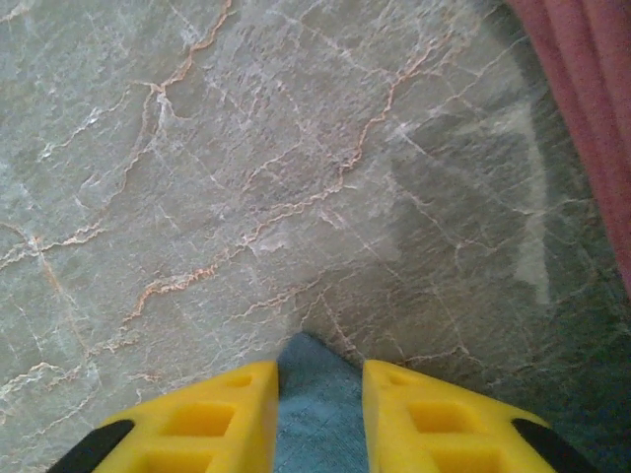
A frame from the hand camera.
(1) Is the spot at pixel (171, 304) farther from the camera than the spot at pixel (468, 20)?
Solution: yes
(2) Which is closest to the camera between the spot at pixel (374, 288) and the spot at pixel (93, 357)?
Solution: the spot at pixel (374, 288)
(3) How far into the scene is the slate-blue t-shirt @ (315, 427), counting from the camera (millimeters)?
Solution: 101 mm
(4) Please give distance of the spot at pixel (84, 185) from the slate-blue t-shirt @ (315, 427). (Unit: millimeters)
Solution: 97 mm
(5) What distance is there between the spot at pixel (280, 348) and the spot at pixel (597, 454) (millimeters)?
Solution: 74 mm
